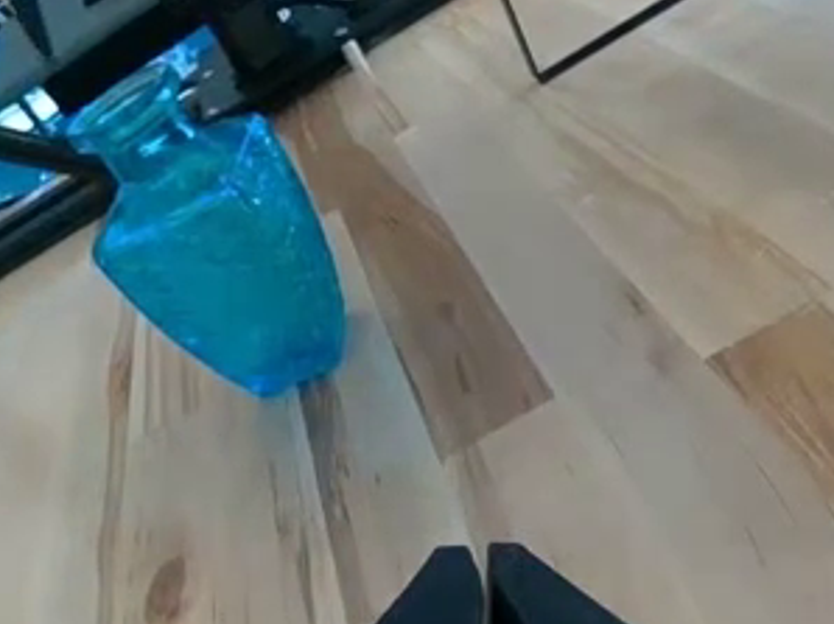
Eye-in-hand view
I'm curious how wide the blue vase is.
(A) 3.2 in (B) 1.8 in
A
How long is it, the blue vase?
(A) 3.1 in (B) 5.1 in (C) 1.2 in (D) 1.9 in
B
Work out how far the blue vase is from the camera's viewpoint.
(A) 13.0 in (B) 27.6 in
A
